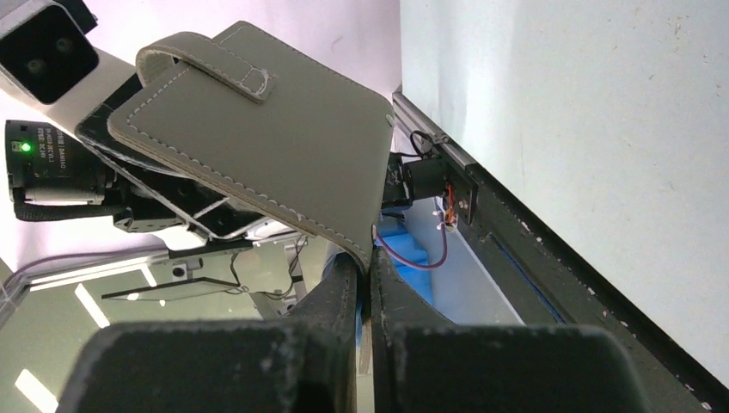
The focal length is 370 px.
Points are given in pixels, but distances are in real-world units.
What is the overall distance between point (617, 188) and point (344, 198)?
0.242 meters

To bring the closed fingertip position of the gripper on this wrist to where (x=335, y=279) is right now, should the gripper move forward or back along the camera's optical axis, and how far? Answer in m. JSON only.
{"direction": "back", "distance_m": 0.045}

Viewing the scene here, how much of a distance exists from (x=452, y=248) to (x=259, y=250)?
1.801ft

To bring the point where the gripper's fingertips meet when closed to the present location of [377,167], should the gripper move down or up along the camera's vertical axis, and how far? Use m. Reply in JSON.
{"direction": "up", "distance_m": 0.033}

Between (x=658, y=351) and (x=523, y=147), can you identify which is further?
(x=523, y=147)

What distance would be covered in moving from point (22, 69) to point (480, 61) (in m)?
0.405

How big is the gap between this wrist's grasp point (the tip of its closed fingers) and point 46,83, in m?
0.195

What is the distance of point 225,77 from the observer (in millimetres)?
129

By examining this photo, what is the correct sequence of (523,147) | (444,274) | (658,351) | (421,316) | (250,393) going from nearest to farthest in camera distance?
1. (250,393)
2. (421,316)
3. (658,351)
4. (523,147)
5. (444,274)

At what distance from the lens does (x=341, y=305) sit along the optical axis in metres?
0.086

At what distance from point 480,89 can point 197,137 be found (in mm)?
396

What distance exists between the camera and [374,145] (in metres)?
0.152

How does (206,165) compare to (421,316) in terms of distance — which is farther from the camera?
(206,165)

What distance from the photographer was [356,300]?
0.293ft

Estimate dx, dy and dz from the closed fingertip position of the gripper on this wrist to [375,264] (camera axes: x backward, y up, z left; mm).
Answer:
(33, -1, -3)

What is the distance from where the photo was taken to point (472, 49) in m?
0.446

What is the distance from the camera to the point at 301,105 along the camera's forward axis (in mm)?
145

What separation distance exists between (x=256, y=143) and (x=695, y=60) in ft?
0.794

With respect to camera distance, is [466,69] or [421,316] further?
[466,69]

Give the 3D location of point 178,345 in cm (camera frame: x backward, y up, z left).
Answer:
(-3.3, -1.2, 1.7)

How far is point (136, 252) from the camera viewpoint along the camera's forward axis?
2.927 ft

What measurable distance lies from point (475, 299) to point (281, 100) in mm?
515

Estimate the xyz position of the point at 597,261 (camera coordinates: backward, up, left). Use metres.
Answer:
(-0.308, -0.045, -0.193)

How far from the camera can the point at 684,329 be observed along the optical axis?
0.241 metres

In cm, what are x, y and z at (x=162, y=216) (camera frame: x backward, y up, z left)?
(-33.1, -0.7, 18.5)

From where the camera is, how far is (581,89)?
28.8 cm

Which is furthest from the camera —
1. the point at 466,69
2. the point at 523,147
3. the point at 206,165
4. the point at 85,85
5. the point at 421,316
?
the point at 466,69
